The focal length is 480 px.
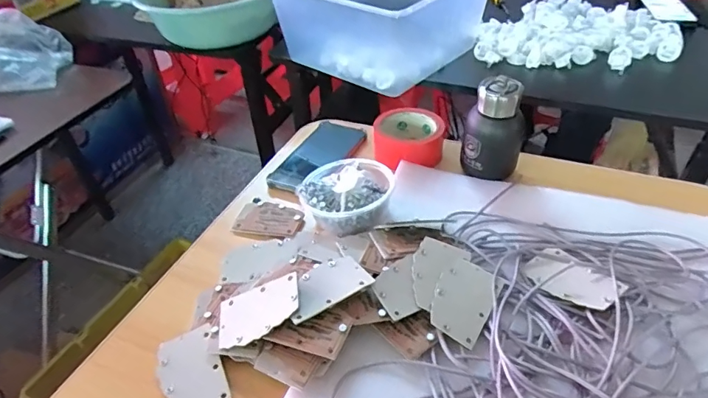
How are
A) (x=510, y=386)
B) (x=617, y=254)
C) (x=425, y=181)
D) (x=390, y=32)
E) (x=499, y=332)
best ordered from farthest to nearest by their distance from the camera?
(x=390, y=32) > (x=425, y=181) > (x=617, y=254) > (x=499, y=332) > (x=510, y=386)

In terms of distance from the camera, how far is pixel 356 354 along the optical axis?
42.5cm

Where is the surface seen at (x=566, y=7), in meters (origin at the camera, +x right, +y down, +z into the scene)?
(0.413, -0.373, 0.927)

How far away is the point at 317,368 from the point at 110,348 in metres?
0.202

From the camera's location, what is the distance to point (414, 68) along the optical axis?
2.511 ft

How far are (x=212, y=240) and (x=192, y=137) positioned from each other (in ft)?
4.562

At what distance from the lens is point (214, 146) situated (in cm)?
187.8

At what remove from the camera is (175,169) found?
183.3 cm

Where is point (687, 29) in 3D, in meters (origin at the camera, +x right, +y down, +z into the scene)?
(0.624, -0.316, 0.890)

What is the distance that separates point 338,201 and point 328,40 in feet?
1.252

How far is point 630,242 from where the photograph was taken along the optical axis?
1.682 ft

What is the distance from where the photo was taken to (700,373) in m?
0.400

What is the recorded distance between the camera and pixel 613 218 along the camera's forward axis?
1.789 feet

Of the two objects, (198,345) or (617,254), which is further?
(617,254)

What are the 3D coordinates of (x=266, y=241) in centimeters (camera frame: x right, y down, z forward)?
(-10.3, 5.0, 56.0)

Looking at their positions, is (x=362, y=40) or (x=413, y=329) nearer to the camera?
(x=413, y=329)

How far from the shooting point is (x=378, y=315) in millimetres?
442

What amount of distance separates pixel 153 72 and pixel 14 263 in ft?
2.819

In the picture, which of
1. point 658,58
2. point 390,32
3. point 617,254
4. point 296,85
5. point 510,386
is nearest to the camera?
point 510,386

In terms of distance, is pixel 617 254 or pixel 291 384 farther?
pixel 617 254

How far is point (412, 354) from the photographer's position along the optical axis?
1.396 feet

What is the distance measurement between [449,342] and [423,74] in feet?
1.663

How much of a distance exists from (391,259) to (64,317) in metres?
1.198
